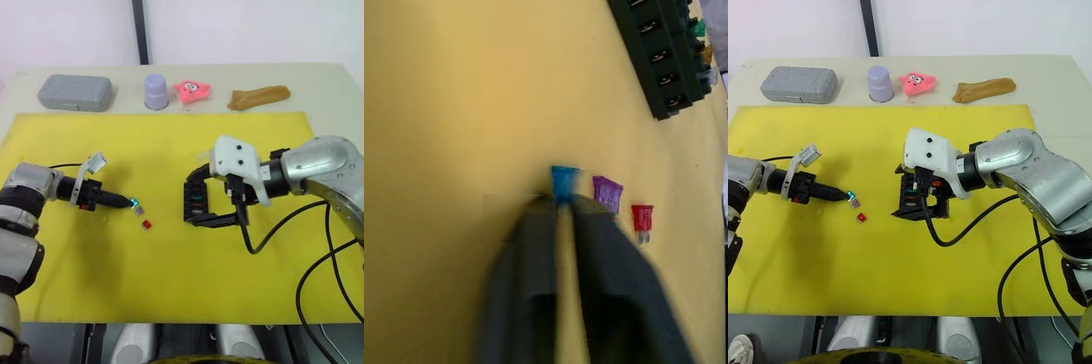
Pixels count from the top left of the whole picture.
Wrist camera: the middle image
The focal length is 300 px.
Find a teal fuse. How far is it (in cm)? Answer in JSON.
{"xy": [563, 183], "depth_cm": 9.6}
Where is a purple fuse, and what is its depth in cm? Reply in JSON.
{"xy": [607, 193], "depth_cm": 12.0}
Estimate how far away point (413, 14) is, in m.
0.070
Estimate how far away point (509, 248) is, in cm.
7.2
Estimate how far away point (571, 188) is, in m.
0.097
